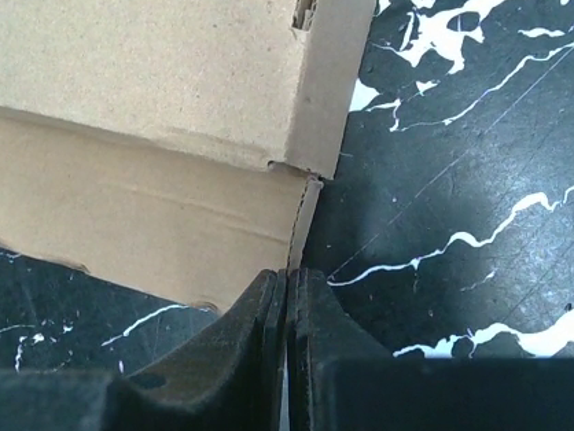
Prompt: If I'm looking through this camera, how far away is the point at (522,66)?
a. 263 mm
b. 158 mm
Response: b

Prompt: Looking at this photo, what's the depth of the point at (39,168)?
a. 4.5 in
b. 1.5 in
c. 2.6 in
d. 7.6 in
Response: d

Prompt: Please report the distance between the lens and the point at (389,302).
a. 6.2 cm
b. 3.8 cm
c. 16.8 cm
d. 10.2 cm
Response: c

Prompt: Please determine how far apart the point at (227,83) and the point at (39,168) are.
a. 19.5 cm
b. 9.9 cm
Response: b

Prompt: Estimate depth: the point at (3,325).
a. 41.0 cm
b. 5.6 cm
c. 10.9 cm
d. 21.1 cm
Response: d

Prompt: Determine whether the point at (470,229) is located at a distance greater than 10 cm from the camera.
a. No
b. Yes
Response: b

